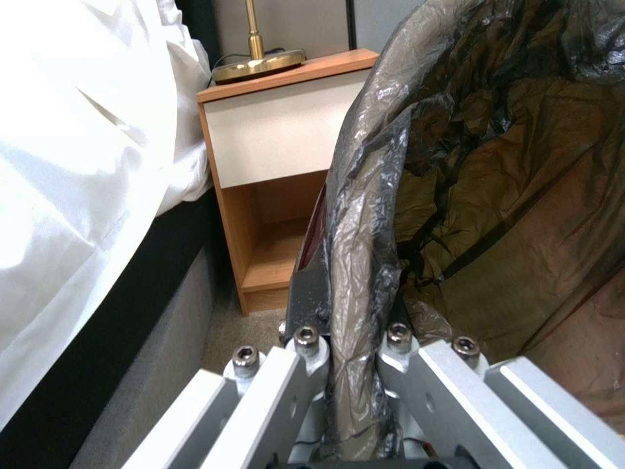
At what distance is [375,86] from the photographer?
0.117 meters

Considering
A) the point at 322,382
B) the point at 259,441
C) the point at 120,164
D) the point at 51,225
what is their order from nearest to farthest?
1. the point at 259,441
2. the point at 322,382
3. the point at 51,225
4. the point at 120,164

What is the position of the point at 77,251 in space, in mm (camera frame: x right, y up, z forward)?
(-228, -11, 305)

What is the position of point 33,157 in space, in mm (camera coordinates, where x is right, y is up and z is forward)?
(-243, 52, 273)

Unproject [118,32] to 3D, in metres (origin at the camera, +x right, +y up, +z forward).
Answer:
(-0.224, 0.178, 0.364)

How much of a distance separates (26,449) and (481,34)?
0.451m

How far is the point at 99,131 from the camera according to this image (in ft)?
1.086

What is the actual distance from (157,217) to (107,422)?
234 mm

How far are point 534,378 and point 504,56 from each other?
0.408ft

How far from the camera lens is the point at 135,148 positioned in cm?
36.7

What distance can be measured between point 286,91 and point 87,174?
404mm

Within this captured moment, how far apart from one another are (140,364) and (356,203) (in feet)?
1.590

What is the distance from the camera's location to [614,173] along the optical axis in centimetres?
17.1

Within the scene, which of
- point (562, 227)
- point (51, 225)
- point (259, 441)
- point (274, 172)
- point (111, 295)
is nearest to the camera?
point (259, 441)

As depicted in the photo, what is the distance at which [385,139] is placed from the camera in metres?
0.112

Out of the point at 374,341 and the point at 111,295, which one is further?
the point at 111,295

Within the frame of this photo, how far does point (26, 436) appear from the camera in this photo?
1.006 feet

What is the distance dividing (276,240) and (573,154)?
0.816 metres

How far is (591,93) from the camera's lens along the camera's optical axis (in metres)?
0.163

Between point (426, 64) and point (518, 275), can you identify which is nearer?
point (426, 64)

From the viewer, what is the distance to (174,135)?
15.75 inches

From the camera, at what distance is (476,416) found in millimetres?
69
